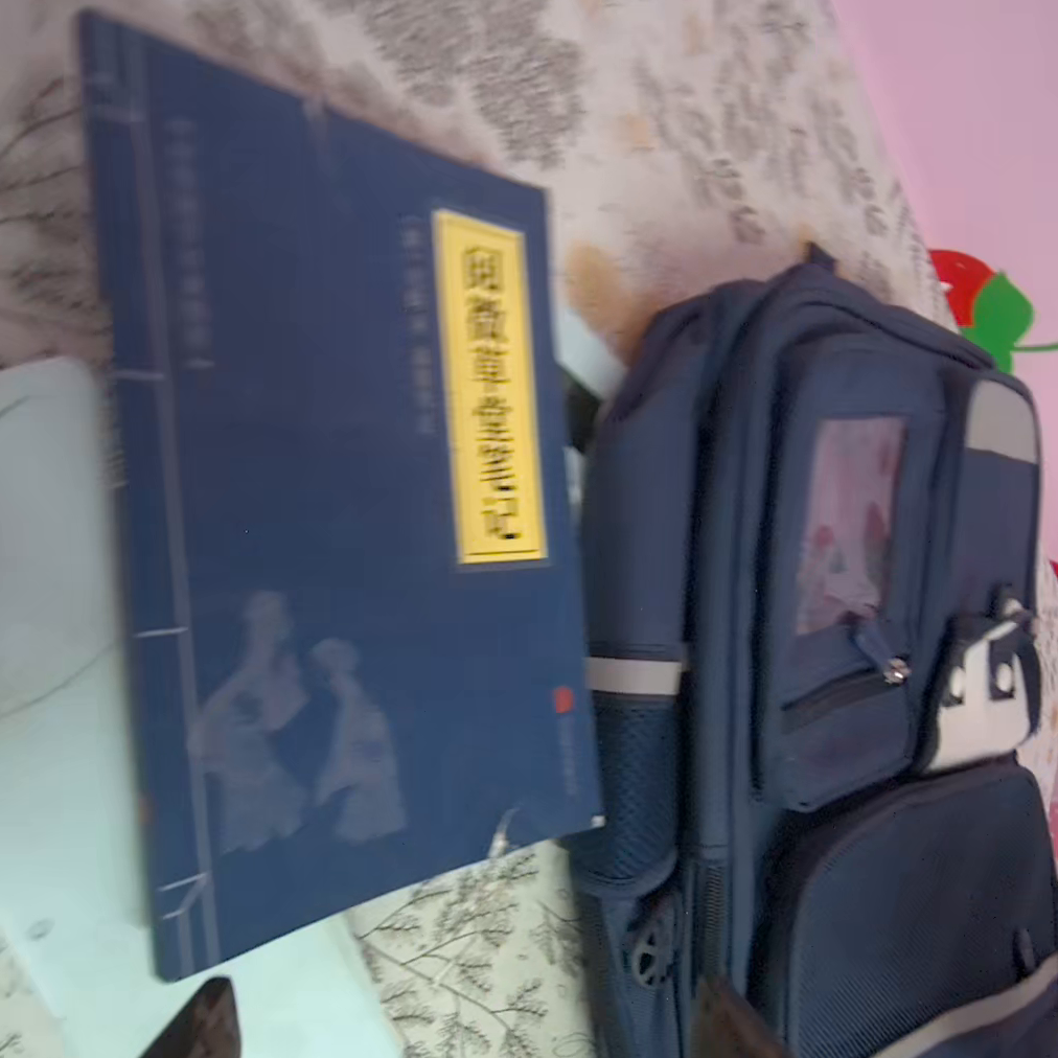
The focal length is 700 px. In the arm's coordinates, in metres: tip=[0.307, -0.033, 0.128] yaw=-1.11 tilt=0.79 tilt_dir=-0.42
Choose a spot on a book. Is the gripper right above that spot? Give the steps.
Book: at (347, 518)
Going straight down, the gripper lands at: (242, 856)
Offset right in the image ≈ 0.028 m
Offset up in the image ≈ 0.073 m
Image right, in the arm's axes = (cos(yaw), sin(yaw)) = (cos(-1.11), sin(-1.11)) = (0.445, -0.896)
Image up, in the arm's axes = (-sin(yaw), cos(yaw)) = (0.896, 0.445)
Move = offset right × image right + offset up × image up = 0.028 × (0.445, -0.896) + 0.073 × (0.896, 0.445) = (0.078, 0.007) m
Goal = tip + move = (0.307, -0.033) + (0.078, 0.007) = (0.385, -0.026) m
Length of the move = √(0.078² + 0.007²) = 0.078 m
Lined up (within 0.02 m)? 0.078 ≥ 0.02, so no
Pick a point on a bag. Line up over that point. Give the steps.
Bag: at (822, 857)
Going straight down, the gripper lands at: (242, 856)
Offset right in the image ≈ 0.222 m
Offset up in the image ≈ -0.039 m
Image right, in the arm's axes = (cos(yaw), sin(yaw)) = (cos(-1.11), sin(-1.11)) = (0.445, -0.896)
Image up, in the arm's axes = (-sin(yaw), cos(yaw)) = (0.896, 0.445)
Move = offset right × image right + offset up × image up = 0.222 × (0.445, -0.896) + (-0.039) × (0.896, 0.445) = (0.064, -0.216) m
Goal = tip + move = (0.307, -0.033) + (0.064, -0.216) = (0.371, -0.249) m
Length of the move = √(0.064² + (-0.216)²) = 0.225 m
Lined up already (within 0.02 m)? 0.225 ≥ 0.02, so no
